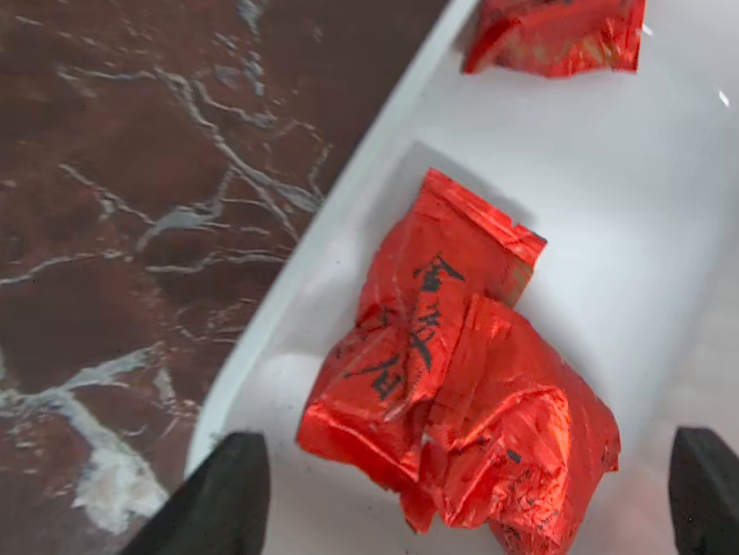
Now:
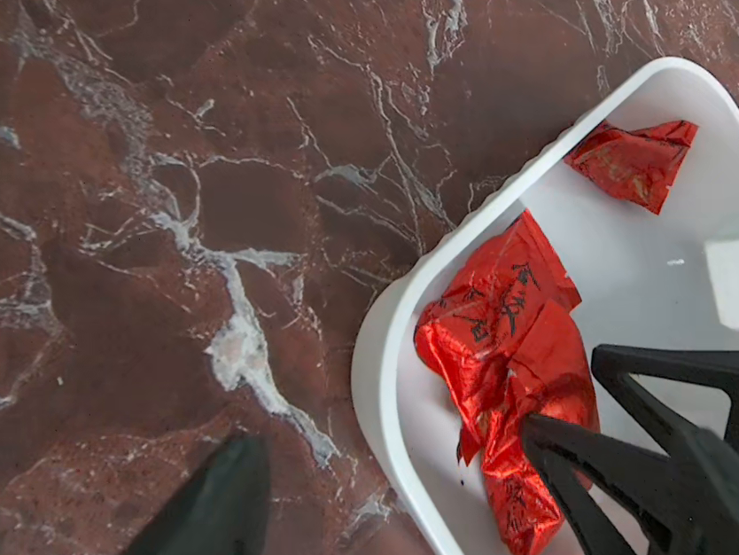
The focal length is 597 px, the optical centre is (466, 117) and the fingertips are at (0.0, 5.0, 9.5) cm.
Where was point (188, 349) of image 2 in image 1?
[52, 513]
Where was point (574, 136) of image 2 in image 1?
[434, 52]
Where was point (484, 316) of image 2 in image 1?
[393, 352]
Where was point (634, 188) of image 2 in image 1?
[587, 56]
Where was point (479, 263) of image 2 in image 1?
[380, 274]
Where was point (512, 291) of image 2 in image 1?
[418, 308]
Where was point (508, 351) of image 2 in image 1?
[430, 392]
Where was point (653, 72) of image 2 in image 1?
out of view
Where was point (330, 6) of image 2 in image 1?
[75, 13]
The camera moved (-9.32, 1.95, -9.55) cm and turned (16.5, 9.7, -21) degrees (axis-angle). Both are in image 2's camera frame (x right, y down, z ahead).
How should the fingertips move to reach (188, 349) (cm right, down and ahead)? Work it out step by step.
Match in image 1: (52, 513)
Lens distortion: small
With the camera's turn undone = (52, 513) rotated by (-16.5, -9.7, 21) degrees = (-494, 636)
Disparity in x = -494 - 188 = -682 px
Pixels from centre = -494 - 466 = -960 px
Depth = (focal length · move right - pixels from centre · move ahead) / disparity = (597 · (-9.32) - (-960) · (-9.55)) / (-682) = (-5564.04 - 9168) / (-682) = -14732.04 / (-682) = 21.6 cm
Right of the camera ≈ -10.1 cm
Down from the camera ≈ 7.9 cm
Offset = (right, down, depth) - fingertips = (-10.1, 7.9, 21.6) - (0.0, 5.0, 9.5) = (-10.1, 2.9, 12.1) cm
Is that point where the fingertips would close? no
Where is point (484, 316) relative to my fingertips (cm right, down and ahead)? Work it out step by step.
Match in image 1: (393, 352)
Lens distortion: small
With the camera's turn undone = (393, 352) rotated by (-16.5, -9.7, 21) degrees = (131, 523)
Disparity in x = 131 - 484 = -353 px
Pixels from centre = 131 - 466 = -335 px
Depth = (focal length · move right - pixels from centre · move ahead) / disparity = (597 · (-9.32) - (-335) · (-9.55)) / (-353) = (-5564.04 - 3199.25) / (-353) = -8763.29 / (-353) = 24.8 cm
Right of the camera ≈ 0.7 cm
Down from the camera ≈ 7.7 cm
Offset = (right, down, depth) - fingertips = (0.7, 7.7, 24.8) - (0.0, 5.0, 9.5) = (0.7, 2.7, 15.3) cm
Is that point where the fingertips would close? no
